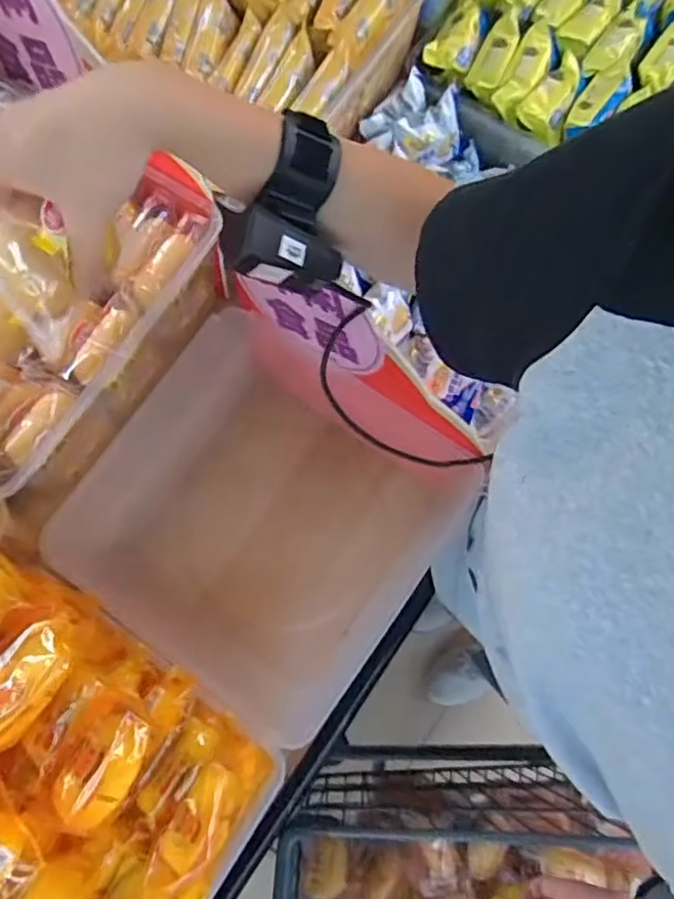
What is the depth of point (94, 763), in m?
0.43
